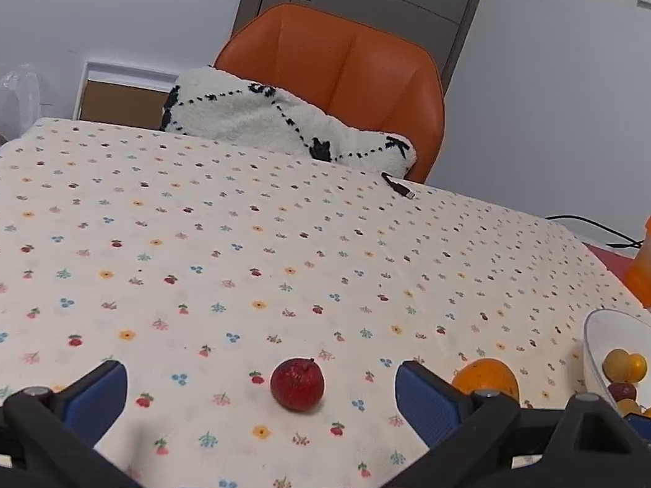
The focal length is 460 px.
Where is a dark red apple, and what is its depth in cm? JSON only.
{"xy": [297, 378], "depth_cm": 20.5}
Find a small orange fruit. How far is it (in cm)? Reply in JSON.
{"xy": [486, 373], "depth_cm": 21.3}
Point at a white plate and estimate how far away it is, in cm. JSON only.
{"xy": [609, 331], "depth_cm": 30.8}
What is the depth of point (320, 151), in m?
0.84
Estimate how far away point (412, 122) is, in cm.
85.7
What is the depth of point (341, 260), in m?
0.34
